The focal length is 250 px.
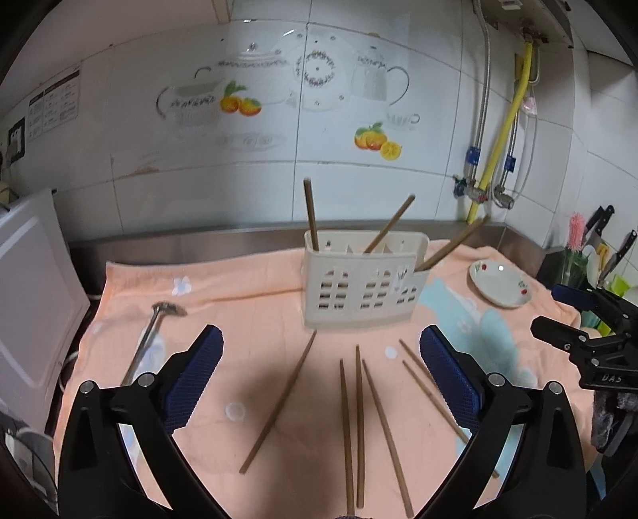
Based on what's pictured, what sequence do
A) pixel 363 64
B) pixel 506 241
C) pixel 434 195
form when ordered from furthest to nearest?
1. pixel 506 241
2. pixel 434 195
3. pixel 363 64

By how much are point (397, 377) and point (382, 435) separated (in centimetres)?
9.4

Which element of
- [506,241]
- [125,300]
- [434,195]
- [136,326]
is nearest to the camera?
[136,326]

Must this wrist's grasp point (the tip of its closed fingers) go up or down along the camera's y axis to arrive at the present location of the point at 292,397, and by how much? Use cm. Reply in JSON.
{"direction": "down", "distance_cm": 13.8}

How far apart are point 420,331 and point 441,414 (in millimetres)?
159

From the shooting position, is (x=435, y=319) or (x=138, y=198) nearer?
(x=138, y=198)

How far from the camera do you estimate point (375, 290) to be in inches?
13.36

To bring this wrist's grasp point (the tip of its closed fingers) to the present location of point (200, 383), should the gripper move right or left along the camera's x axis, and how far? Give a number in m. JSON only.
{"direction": "left", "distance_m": 0.048}

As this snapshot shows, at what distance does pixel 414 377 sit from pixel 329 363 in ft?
0.41

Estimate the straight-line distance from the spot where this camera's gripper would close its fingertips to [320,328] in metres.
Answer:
0.25

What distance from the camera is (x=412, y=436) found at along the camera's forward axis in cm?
22.4

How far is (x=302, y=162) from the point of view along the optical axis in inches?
15.25

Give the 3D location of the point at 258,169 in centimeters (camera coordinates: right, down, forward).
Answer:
(-10.2, -14.3, 37.3)

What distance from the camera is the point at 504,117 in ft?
1.38

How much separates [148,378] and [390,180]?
47.3cm

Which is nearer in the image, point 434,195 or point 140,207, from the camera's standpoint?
point 140,207

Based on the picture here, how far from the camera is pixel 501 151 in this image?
17.49 inches

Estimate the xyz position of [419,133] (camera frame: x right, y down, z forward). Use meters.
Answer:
(0.191, -0.242, 0.407)

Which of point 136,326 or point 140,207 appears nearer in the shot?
point 136,326

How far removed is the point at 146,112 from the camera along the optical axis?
0.26m

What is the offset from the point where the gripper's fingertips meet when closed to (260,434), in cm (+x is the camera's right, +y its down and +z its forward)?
(-6.9, 16.5, 8.7)

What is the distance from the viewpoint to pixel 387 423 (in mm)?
242

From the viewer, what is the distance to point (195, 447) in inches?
7.26

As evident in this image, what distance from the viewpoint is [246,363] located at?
0.30 m

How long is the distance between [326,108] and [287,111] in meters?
0.07

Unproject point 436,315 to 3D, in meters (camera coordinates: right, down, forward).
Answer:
(0.216, 0.109, 0.420)

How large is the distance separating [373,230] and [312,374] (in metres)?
0.29
